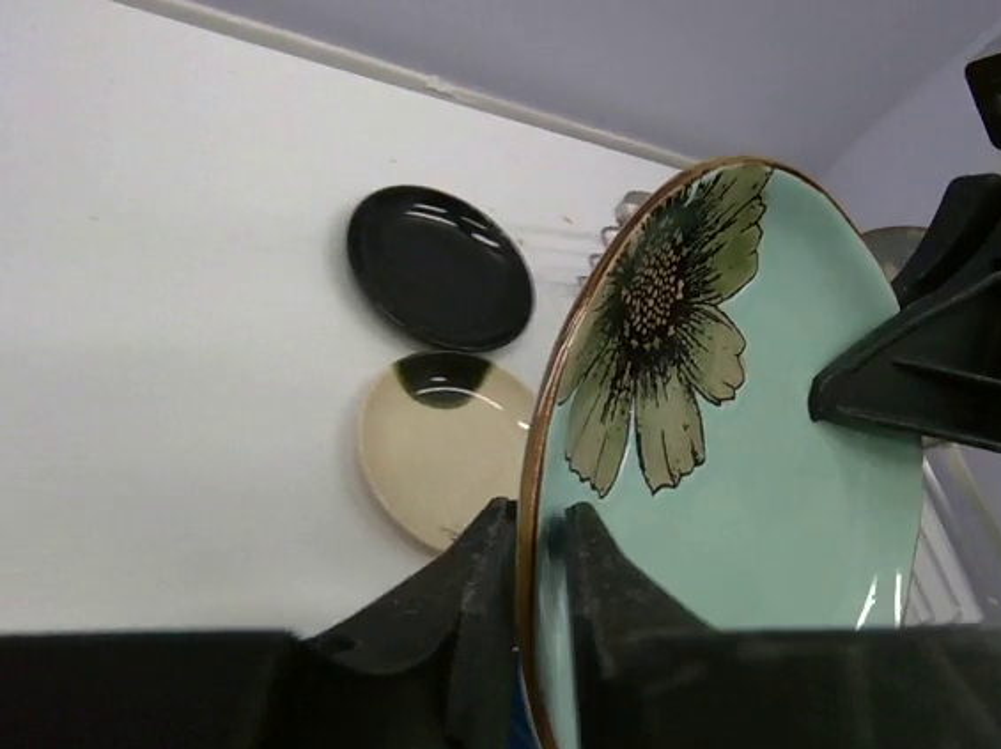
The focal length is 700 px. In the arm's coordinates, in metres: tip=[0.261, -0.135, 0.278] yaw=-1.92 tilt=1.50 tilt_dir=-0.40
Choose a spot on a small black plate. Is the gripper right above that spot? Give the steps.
Small black plate: pixel (434, 264)
Where the gripper would land: (544, 510)
Offset right in the image ≈ 0.038 m (as if seen from straight overhead; perspective puts the point's pixel left of the landing spot)
Offset up in the image ≈ 0.333 m
Image right, in the arm's axes = (cos(yaw), sin(yaw)) = (cos(-1.92), sin(-1.92)) = (-0.342, -0.940)
Image up, in the arm's axes = (-sin(yaw), cos(yaw)) = (0.940, -0.342)
Move = offset right · image right + offset up · image up = 0.038 · (-0.342, -0.940) + 0.333 · (0.940, -0.342) = (0.300, -0.150) m
Goal = tip + move = (0.261, -0.135) + (0.300, -0.150) = (0.561, -0.285) m
Distance to move = √(0.300² + (-0.150)²) = 0.335 m
Lined up (within 0.02 m)? 0.335 ≥ 0.02, so no
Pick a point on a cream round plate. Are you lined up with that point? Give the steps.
Cream round plate: pixel (443, 429)
Where the gripper would land: (544, 510)
Offset right in the image ≈ 0.065 m (as if seen from straight overhead; perspective puts the point's pixel left of the landing spot)
Offset up in the image ≈ 0.196 m
Image right, in the arm's axes = (cos(yaw), sin(yaw)) = (cos(-1.92), sin(-1.92)) = (-0.342, -0.940)
Image up, in the arm's axes = (-sin(yaw), cos(yaw)) = (0.940, -0.342)
Move = offset right · image right + offset up · image up = 0.065 · (-0.342, -0.940) + 0.196 · (0.940, -0.342) = (0.162, -0.128) m
Goal = tip + move = (0.261, -0.135) + (0.162, -0.128) = (0.423, -0.263) m
Distance to move = √(0.162² + (-0.128)²) = 0.206 m
Lined up (within 0.02 m)? 0.206 ≥ 0.02, so no
